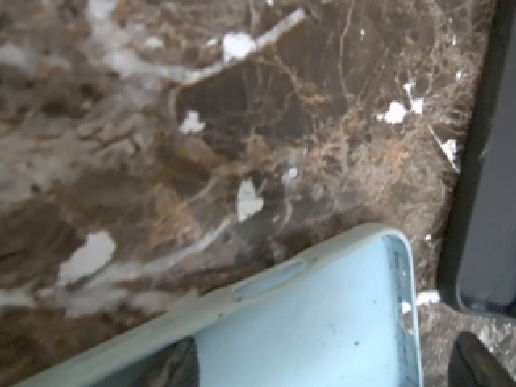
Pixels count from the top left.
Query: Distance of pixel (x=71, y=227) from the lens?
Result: around 9.3 cm
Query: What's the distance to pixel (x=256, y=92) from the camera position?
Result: around 10.8 cm
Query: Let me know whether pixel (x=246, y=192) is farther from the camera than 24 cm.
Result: no
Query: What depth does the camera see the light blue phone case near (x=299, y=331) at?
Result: around 12.5 cm
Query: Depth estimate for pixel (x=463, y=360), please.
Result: around 8.5 cm
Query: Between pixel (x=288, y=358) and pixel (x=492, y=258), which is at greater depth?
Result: pixel (x=492, y=258)
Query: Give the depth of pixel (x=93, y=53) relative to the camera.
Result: around 8.9 cm
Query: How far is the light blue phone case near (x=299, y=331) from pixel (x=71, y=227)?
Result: around 6.9 cm
